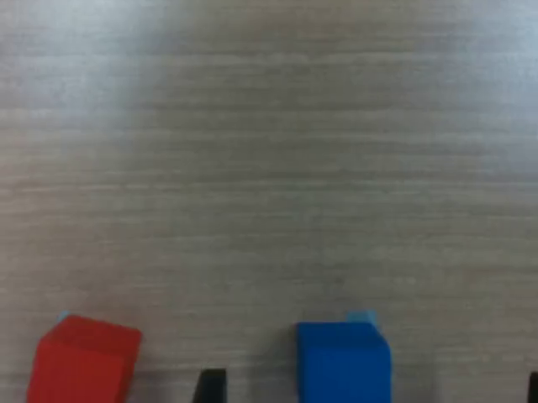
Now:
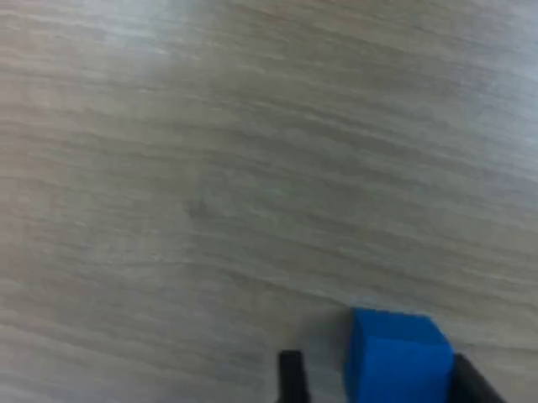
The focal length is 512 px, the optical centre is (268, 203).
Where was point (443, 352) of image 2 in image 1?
moved
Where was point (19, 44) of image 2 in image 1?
out of view
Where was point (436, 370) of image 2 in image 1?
moved
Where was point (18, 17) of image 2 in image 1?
out of view
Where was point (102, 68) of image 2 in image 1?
out of view
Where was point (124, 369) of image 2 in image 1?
out of view
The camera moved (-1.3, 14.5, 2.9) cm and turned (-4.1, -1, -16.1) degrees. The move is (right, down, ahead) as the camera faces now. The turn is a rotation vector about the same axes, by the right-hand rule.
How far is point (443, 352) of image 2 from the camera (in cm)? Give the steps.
Same point in image 1: it moved, so can't triangulate
Estimated depth ≈ 14.2 cm
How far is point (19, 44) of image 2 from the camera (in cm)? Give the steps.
Same point in image 1: out of view, so can't triangulate
Estimated depth ≈ 16.0 cm
